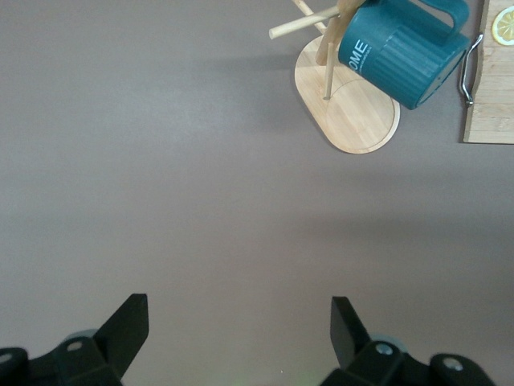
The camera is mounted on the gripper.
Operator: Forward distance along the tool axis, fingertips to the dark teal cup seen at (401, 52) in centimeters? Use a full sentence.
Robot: For the fingertips to be even with the dark teal cup seen at (401, 52), the arm must advance 14.0 cm.
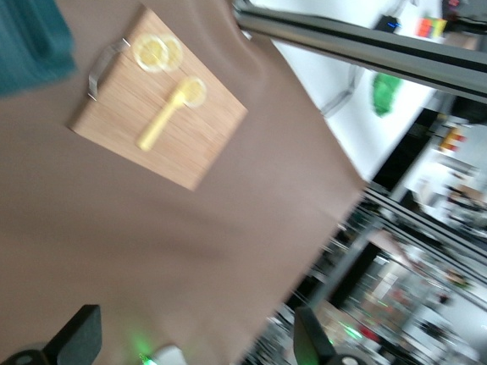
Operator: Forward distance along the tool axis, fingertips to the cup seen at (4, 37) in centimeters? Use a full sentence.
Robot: For the fingertips to be even with the cup seen at (4, 37), the arm must advance 7.7 cm.
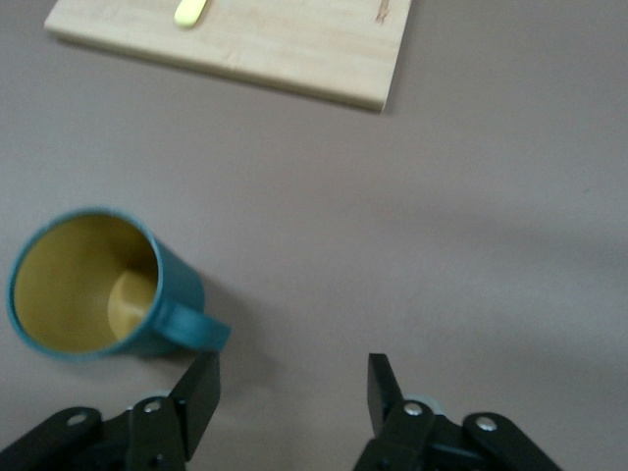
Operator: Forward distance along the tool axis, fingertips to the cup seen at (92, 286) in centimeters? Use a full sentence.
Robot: For the fingertips to be even with the cup seen at (92, 286), the arm must advance 10.2 cm.
